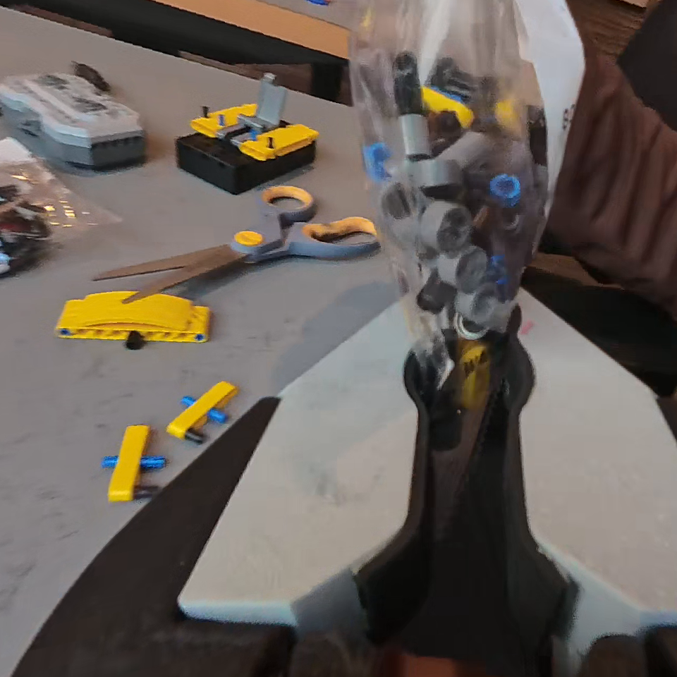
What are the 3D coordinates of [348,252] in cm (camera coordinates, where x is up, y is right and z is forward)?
(6.3, 1.4, 42.9)

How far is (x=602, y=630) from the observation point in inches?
2.37

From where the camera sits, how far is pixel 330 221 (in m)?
0.471

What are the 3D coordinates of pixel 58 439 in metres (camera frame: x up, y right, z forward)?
(-0.046, -0.119, 0.295)

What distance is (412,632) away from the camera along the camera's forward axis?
29.7 cm

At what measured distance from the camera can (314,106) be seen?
2.129 feet

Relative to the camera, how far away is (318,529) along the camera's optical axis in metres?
0.075

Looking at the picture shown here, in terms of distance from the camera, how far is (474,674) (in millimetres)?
268

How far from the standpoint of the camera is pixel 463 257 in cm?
8.5

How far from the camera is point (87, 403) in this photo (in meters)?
0.312

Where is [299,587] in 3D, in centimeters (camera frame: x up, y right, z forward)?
(-2.9, -0.3, 6.9)

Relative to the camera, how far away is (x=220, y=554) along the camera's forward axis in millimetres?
75
